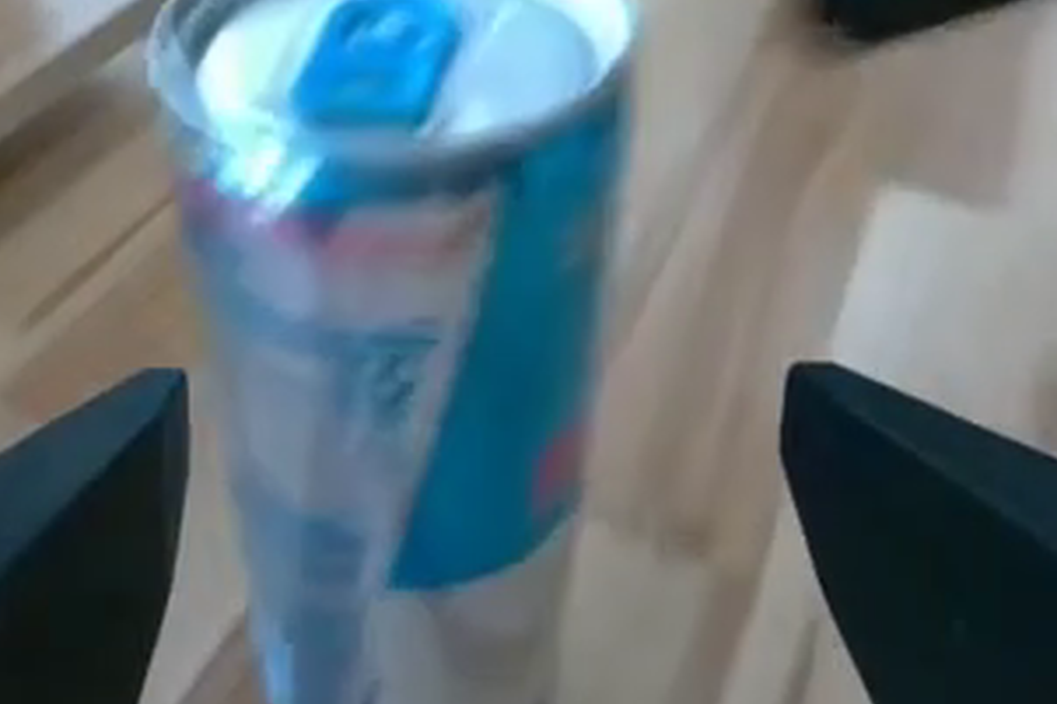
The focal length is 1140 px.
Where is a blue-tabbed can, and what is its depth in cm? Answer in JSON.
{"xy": [397, 50], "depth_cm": 12.0}
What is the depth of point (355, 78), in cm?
11.7
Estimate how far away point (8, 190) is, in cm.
32.6
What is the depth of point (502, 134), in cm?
11.0
